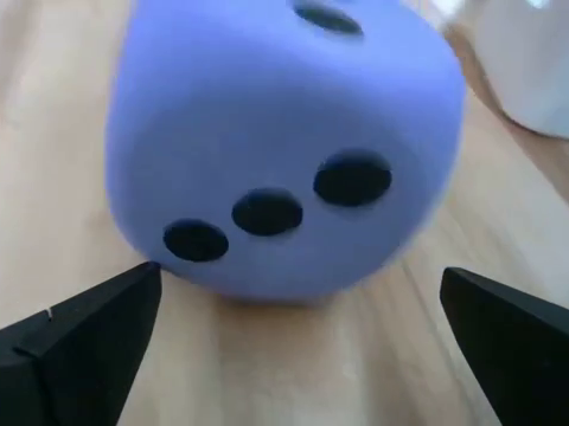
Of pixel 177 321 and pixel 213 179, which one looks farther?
pixel 177 321

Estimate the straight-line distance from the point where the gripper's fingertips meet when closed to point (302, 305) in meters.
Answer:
0.030

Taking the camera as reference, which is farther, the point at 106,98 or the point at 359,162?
the point at 106,98

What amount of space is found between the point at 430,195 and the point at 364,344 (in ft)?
0.197

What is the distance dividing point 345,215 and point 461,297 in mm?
37

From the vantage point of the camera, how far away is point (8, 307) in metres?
0.118

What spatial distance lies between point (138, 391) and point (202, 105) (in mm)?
85

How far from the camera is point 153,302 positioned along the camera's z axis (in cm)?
10.0

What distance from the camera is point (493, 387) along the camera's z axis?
0.088 m

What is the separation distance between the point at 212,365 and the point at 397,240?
67mm

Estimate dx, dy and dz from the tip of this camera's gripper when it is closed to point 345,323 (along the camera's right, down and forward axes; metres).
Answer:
(0.015, 0.019, 0.025)

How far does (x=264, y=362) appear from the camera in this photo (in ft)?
0.397

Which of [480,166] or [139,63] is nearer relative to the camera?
[139,63]

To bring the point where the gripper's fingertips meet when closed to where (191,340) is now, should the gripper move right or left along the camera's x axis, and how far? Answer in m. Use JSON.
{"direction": "left", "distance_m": 0.035}

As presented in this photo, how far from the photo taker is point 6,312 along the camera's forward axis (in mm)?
117

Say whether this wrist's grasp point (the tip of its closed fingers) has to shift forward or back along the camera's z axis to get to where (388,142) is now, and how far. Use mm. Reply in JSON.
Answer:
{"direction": "back", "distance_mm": 27}

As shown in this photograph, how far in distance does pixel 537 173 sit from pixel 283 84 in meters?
0.186

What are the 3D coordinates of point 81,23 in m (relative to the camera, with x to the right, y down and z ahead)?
(-0.126, -0.118, 0.233)

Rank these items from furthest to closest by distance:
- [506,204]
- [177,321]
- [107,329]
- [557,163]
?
[557,163], [506,204], [177,321], [107,329]

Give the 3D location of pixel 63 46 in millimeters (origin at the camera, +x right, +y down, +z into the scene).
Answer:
(-126, -95, 213)

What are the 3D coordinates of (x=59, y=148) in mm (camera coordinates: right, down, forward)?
(-98, -28, 164)

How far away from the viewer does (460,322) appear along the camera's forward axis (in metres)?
0.099

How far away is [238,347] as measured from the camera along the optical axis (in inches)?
4.83

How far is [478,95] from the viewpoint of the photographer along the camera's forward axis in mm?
248

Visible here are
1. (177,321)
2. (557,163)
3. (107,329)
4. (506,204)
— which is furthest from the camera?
(557,163)

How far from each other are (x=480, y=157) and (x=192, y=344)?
172mm

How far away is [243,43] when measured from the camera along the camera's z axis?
0.072 m
